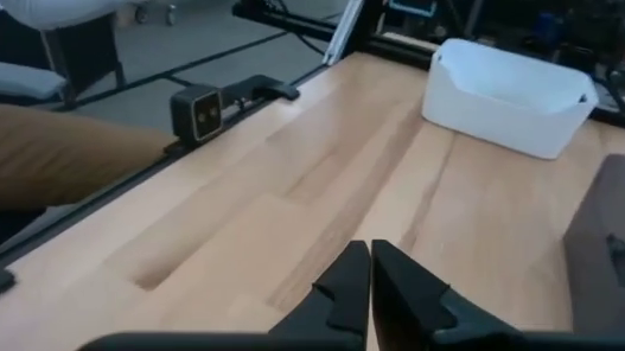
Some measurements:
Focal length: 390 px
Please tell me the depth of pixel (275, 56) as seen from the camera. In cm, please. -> The depth is 310.1 cm.
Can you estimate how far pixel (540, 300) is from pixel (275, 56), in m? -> They're about 3.032 m apart.
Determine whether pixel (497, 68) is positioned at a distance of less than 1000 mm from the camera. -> Yep.
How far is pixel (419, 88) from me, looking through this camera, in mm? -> 623 mm or so.
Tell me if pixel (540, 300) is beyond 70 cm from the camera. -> Nope.
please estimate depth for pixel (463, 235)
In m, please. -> That's 0.345 m.
